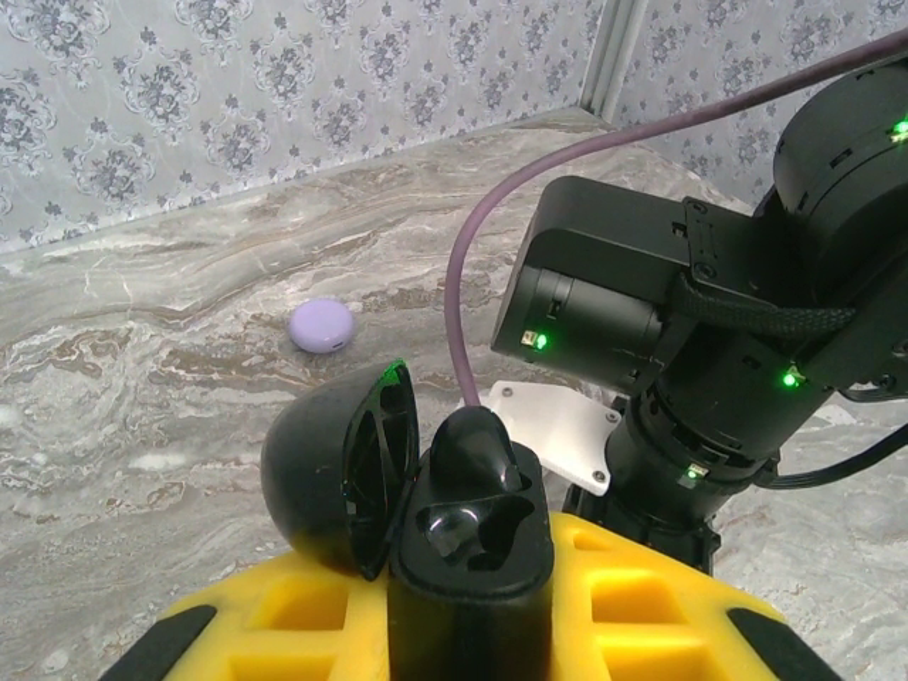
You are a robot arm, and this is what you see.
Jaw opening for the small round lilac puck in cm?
around 4.9 cm
